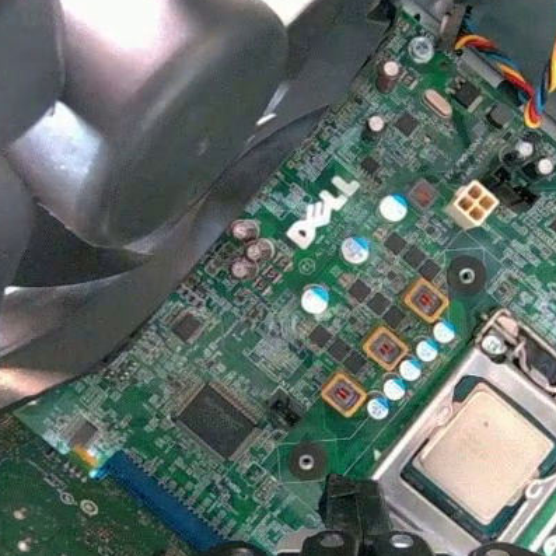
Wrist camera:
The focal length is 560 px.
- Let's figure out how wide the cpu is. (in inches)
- 1.2 inches
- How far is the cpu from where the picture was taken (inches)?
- 6.5 inches
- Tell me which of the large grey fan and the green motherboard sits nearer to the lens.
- the large grey fan
